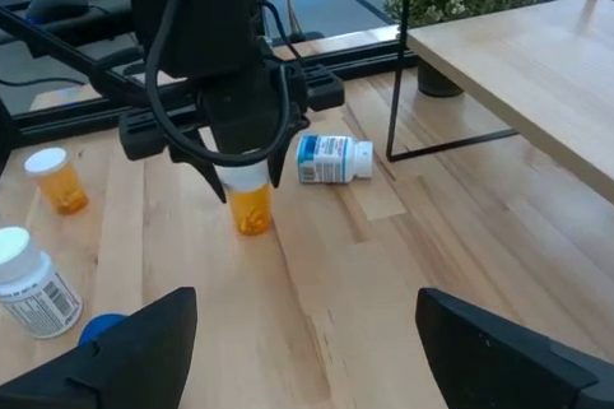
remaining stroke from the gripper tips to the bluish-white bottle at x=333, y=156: 349 mm
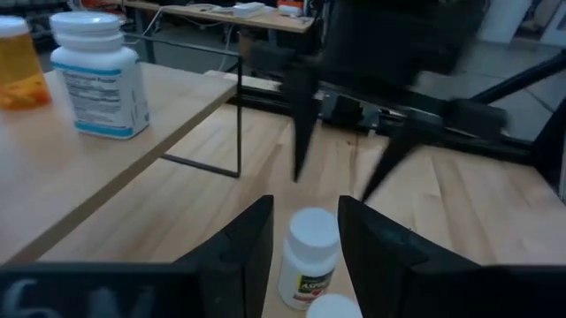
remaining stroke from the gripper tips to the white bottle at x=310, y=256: 92 mm
